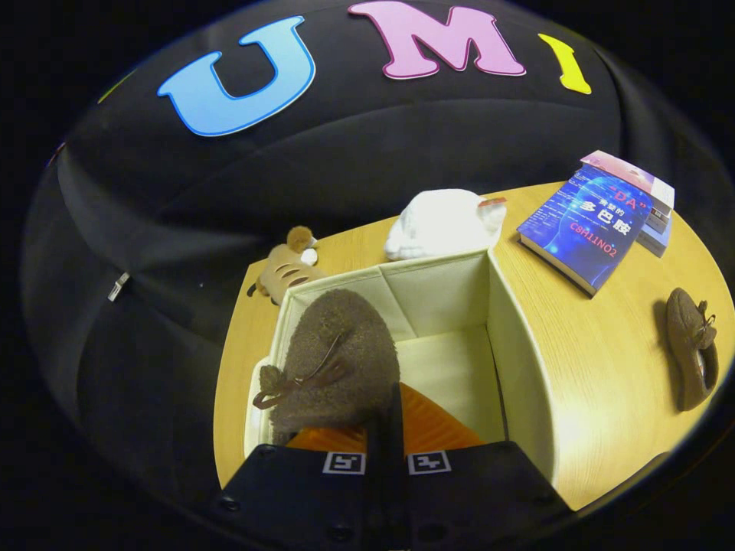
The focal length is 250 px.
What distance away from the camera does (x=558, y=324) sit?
255 millimetres

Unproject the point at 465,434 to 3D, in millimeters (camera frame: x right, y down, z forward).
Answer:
(37, 72, 74)

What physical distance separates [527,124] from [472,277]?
540 mm

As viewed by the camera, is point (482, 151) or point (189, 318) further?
point (189, 318)

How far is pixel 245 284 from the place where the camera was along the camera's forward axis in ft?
1.993

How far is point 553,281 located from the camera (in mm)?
297

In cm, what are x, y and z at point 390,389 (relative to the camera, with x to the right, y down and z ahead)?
(1.1, 7.0, 12.2)

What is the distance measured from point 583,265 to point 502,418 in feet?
0.838

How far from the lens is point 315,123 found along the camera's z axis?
0.401 meters

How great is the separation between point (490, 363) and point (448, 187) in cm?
46.0

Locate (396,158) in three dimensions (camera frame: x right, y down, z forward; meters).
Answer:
(0.058, -0.287, 0.481)

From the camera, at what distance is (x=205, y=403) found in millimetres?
607

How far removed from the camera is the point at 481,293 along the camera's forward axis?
246mm

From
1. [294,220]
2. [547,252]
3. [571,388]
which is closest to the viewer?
[571,388]

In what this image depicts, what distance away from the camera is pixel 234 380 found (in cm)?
41.9

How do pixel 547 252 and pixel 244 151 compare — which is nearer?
pixel 547 252

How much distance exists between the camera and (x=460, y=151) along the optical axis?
1.546ft

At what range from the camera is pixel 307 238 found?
1.620 ft

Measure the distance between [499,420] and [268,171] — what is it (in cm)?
63.0

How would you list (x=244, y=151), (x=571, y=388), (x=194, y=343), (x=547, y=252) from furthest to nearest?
1. (x=194, y=343)
2. (x=244, y=151)
3. (x=547, y=252)
4. (x=571, y=388)

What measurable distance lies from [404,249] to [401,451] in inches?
10.66

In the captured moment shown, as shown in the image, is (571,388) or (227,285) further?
(227,285)
